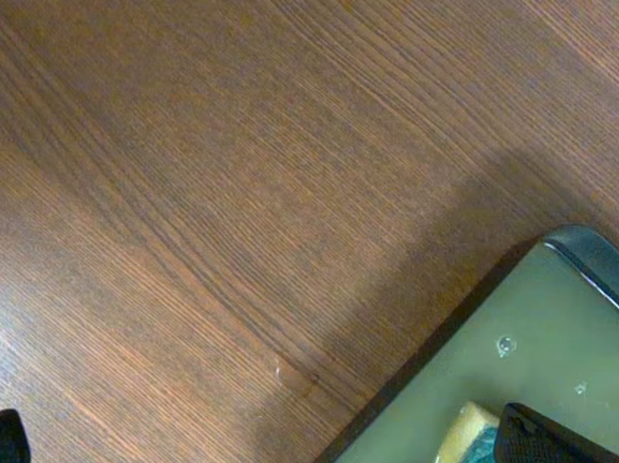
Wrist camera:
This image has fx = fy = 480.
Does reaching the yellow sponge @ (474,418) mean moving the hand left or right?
right
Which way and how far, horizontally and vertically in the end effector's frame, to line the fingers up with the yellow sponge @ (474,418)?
right 12.9 centimetres, then down 14.1 centimetres
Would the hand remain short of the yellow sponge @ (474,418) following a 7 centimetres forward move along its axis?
yes
